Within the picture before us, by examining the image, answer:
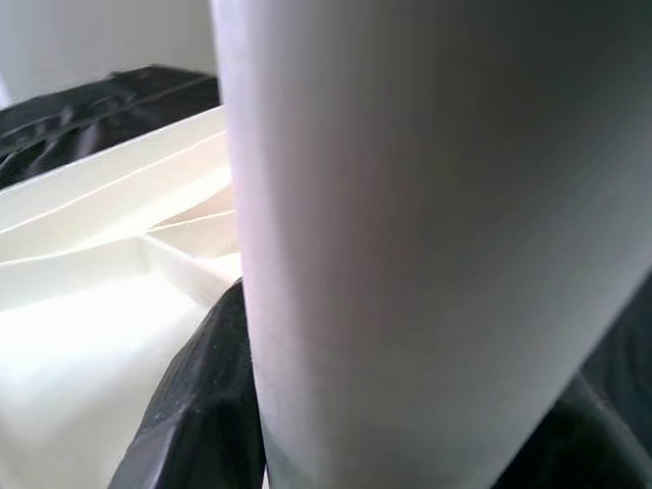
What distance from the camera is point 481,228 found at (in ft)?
0.153

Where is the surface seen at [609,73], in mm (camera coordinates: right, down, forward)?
(28, -16, 40)

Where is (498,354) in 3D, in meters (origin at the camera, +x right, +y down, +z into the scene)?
(0.024, 0.016, 0.056)

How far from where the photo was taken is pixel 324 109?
45mm

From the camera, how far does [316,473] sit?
6.1 cm

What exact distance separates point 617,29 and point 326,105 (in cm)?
2.8

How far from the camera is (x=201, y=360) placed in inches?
2.45

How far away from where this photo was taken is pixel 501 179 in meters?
0.044

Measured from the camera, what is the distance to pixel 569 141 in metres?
0.043

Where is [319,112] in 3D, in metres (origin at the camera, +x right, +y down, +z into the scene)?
(-0.001, -0.014, 0.045)

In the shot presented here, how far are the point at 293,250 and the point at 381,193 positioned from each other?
0.014 meters

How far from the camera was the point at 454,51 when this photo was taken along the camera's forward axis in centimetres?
3.9

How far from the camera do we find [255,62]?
4.7cm

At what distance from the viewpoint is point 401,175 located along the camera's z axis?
0.045 metres

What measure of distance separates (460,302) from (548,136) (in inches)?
0.85
